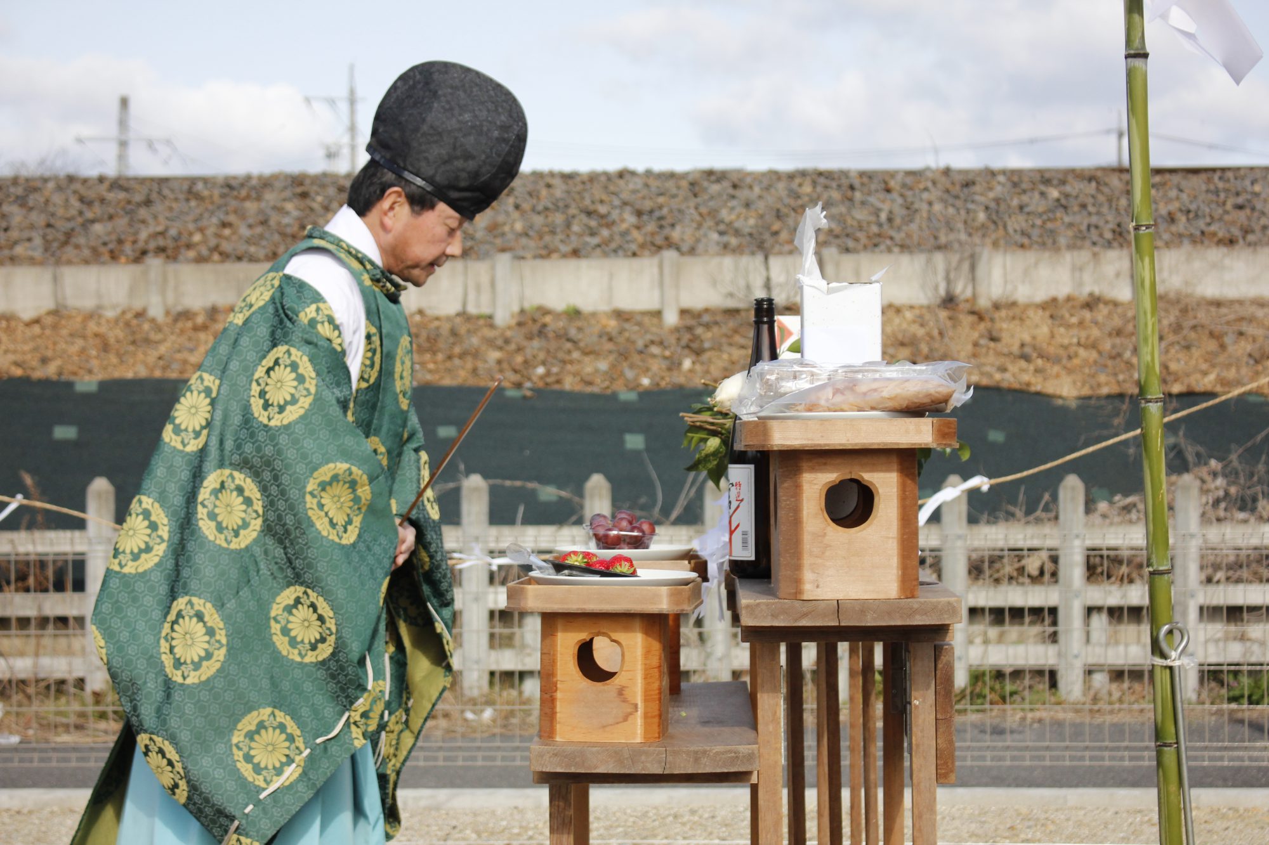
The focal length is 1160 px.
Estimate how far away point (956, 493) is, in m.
3.303
